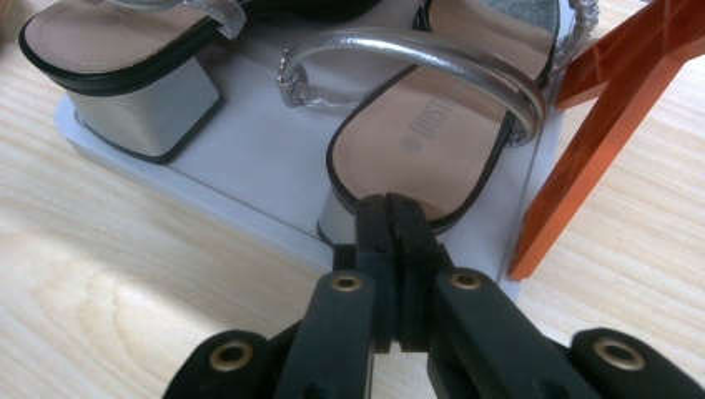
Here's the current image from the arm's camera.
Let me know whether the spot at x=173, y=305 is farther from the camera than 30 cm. no
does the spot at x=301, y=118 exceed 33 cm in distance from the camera no
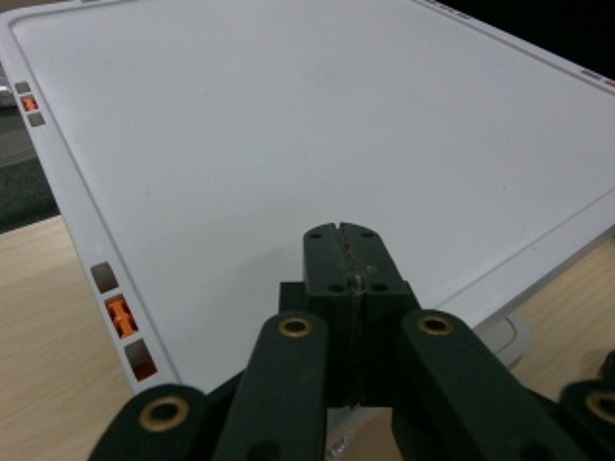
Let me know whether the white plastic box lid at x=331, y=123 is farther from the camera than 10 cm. yes
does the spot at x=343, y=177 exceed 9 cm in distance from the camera yes
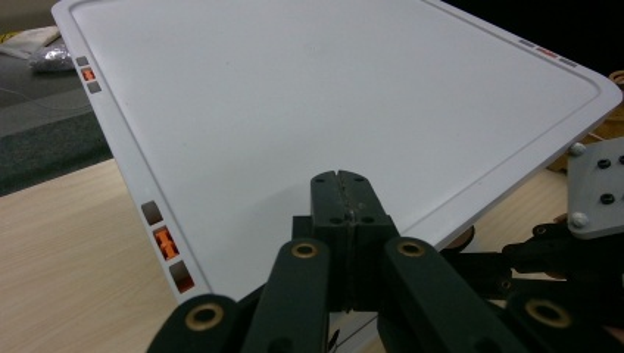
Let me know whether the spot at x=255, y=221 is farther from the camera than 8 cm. yes
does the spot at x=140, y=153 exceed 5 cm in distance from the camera yes
